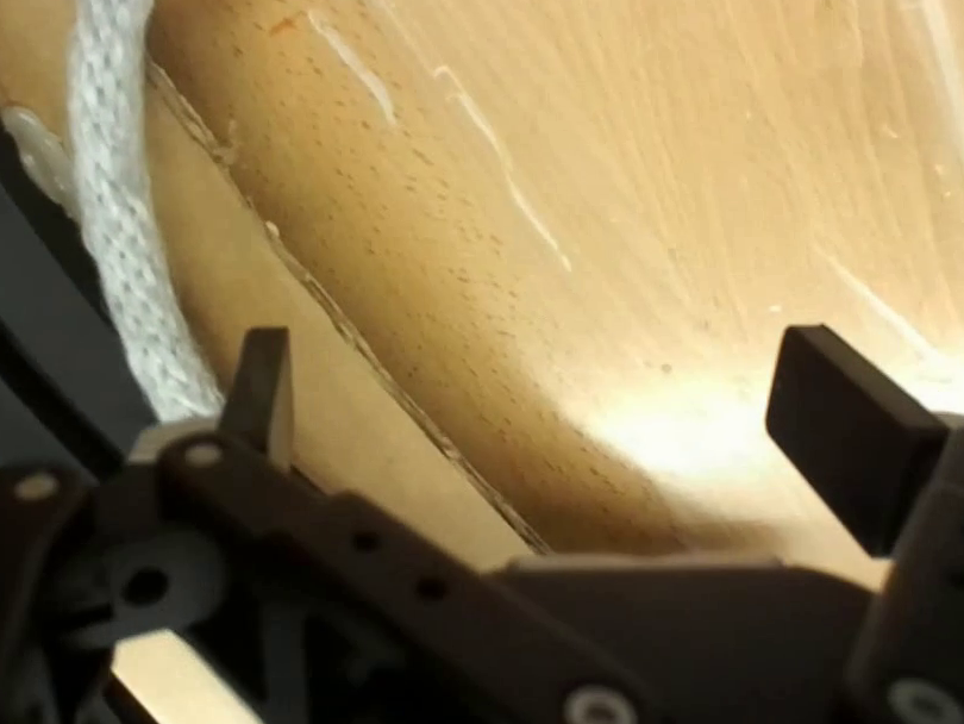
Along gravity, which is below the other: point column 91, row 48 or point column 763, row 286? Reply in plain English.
Point column 763, row 286 is lower.
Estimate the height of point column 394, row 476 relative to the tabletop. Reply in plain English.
It's 2.3 in up.
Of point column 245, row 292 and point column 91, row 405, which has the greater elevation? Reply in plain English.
Point column 91, row 405 is higher.
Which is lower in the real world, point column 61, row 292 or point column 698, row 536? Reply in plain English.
Point column 698, row 536 is lower.
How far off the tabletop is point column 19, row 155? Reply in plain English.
It's 2.3 in up.
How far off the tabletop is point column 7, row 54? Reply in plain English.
It's 2.2 in up.
